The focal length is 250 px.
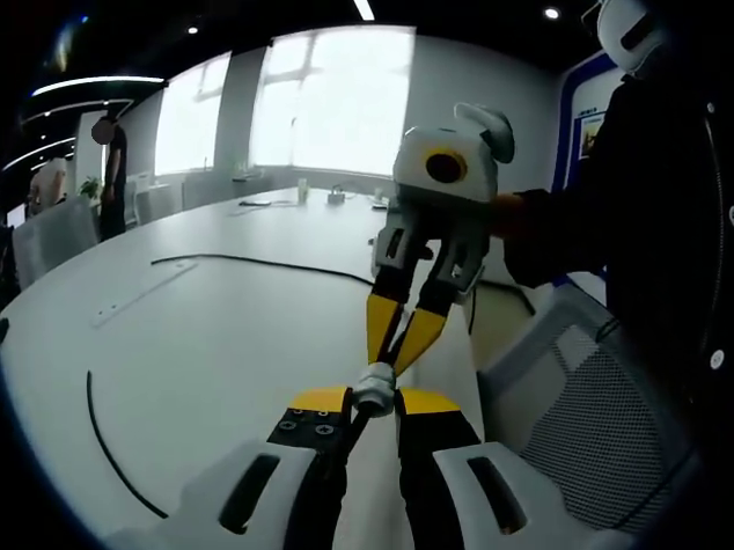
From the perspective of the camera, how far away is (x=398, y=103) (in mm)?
1928

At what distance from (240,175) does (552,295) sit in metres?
2.843

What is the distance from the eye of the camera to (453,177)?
0.149 metres

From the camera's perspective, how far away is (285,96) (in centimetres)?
210.6

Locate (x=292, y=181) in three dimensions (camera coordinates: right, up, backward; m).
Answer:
(-0.806, 1.009, -2.419)

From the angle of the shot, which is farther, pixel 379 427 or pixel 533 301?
pixel 533 301

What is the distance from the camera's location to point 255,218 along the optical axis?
876 mm

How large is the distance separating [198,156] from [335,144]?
2111mm

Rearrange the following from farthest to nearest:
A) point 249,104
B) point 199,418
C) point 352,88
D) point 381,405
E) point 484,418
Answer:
point 249,104 > point 352,88 > point 484,418 > point 199,418 > point 381,405

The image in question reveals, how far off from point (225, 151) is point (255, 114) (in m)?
0.623

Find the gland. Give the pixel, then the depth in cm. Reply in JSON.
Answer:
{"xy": [374, 386], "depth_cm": 11.2}

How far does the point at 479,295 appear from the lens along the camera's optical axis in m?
2.240

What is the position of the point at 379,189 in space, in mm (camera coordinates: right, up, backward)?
(87, 630, -1725)

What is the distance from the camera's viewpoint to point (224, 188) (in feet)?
7.630

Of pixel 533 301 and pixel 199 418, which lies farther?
pixel 533 301

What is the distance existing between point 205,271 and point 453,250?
19.34 inches

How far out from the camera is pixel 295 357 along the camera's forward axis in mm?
283

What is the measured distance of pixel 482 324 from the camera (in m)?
1.797
